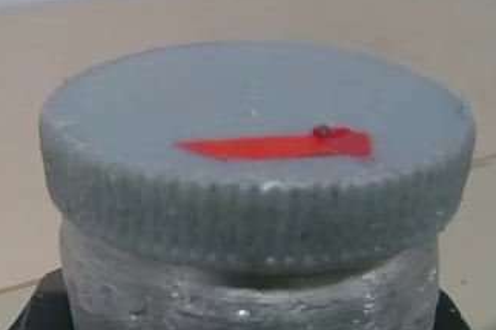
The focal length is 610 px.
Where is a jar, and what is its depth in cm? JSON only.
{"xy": [171, 160], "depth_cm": 5.4}
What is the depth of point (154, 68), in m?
0.07
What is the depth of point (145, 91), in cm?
6.7
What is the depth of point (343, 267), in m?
0.05
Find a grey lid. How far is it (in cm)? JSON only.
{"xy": [314, 217], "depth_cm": 5.1}
